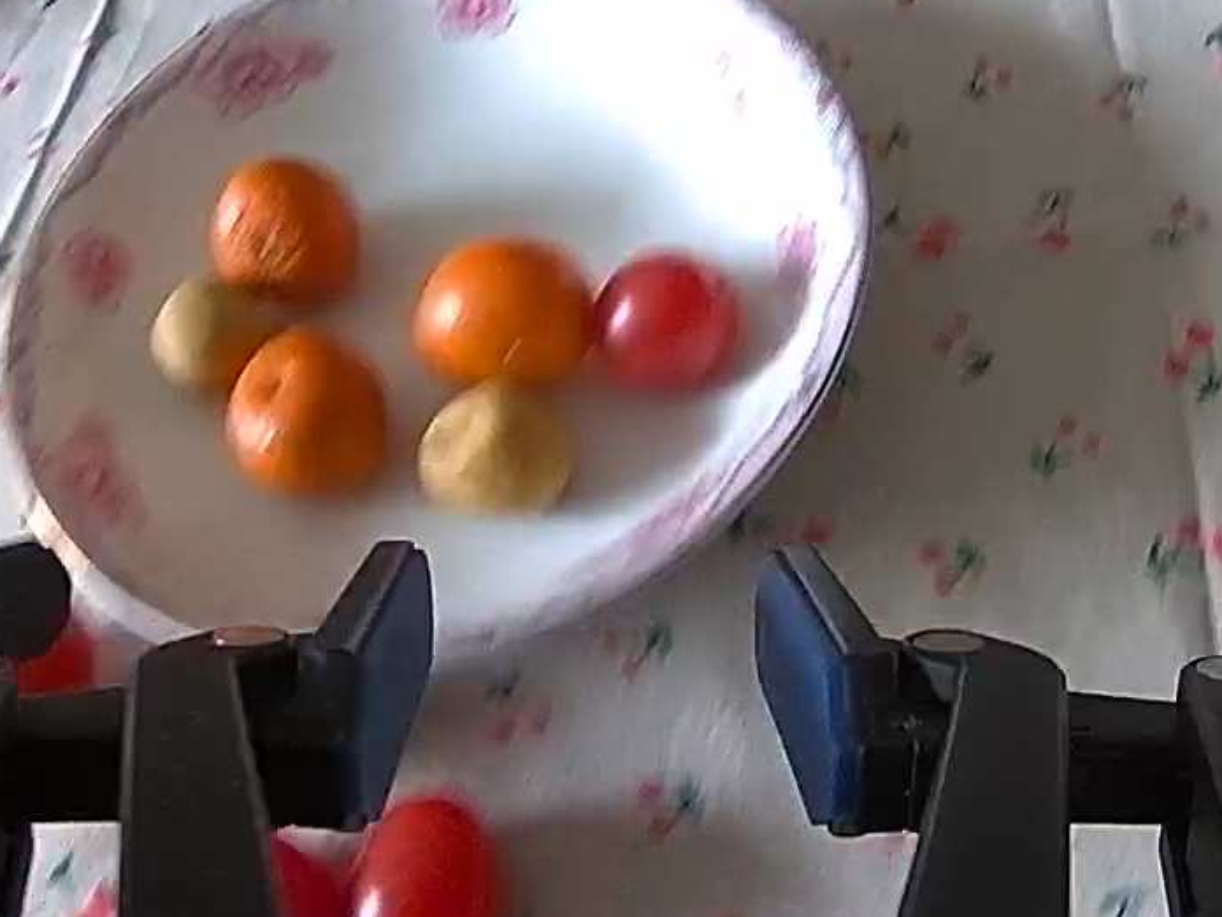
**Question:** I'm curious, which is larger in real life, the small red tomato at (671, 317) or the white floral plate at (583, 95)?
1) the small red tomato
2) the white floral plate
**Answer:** 2

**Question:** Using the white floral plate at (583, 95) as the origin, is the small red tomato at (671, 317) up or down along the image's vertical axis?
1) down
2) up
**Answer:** 1

